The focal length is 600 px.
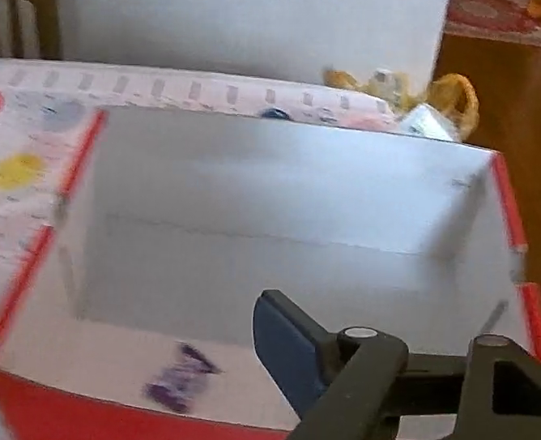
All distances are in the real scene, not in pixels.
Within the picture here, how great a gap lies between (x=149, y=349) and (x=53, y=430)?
0.108 metres

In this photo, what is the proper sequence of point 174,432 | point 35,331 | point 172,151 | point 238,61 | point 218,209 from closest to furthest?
point 174,432 → point 35,331 → point 172,151 → point 218,209 → point 238,61

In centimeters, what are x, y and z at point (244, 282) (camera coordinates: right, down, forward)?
(-1.8, 4.4, 42.8)

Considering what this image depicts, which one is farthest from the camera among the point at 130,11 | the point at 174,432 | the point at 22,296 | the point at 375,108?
the point at 130,11

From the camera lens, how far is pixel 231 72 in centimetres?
134.3

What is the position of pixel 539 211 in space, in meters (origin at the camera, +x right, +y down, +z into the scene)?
(0.792, -0.008, 1.644)

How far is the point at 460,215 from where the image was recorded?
16.97 inches

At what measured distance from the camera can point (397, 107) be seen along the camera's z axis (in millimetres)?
1324

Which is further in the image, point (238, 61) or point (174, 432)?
point (238, 61)

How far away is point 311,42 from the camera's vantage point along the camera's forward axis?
1.293 metres

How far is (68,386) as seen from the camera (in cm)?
35.4

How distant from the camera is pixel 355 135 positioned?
0.396m

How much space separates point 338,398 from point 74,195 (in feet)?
0.974

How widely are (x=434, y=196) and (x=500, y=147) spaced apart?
156.2 cm

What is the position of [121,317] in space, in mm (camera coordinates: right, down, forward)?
(-98, 66, 396)

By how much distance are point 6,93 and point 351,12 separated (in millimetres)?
870

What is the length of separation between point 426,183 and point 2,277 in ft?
1.014

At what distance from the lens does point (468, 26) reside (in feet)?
7.776

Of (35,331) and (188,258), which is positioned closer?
(35,331)

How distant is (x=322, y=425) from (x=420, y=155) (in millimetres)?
349

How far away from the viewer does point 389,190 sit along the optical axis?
0.422 meters

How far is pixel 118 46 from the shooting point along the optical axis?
50.69 inches
